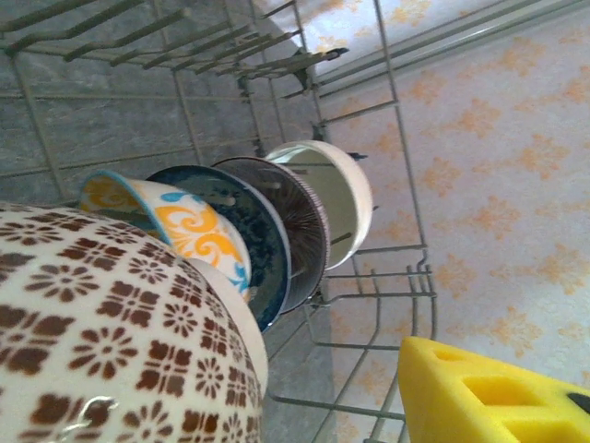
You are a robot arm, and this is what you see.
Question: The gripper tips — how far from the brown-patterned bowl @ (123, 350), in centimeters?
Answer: 5 cm

